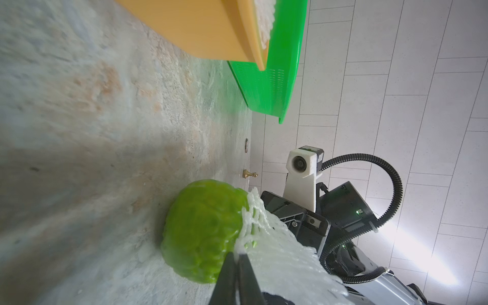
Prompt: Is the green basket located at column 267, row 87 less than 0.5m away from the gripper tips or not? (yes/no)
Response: yes

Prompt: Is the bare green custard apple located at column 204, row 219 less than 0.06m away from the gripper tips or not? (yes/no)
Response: yes

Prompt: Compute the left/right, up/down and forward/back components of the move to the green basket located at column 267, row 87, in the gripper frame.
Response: right by 0.049m, up by 0.062m, forward by 0.239m

